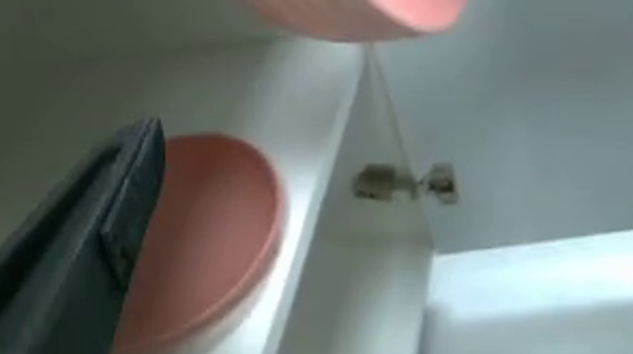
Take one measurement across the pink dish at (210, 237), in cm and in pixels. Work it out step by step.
Actual size ≈ 14.1 cm
Opposite edges: (181, 346), (236, 141)
Size in pixels = sqrt((236 - 181)^2 + (346 - 141)^2) = 212 px
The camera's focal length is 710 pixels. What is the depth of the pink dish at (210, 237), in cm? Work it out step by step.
Depth = focal length * actual size / size in pixels = 710 * 14.1 / 212 = 47.2 cm
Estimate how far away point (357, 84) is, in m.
0.588
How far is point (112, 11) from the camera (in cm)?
59.5
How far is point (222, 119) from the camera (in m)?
0.575
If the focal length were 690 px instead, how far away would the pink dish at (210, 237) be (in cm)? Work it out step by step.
Depth = focal length * actual size / size in pixels = 690 * 14.1 / 212 = 45.9 cm
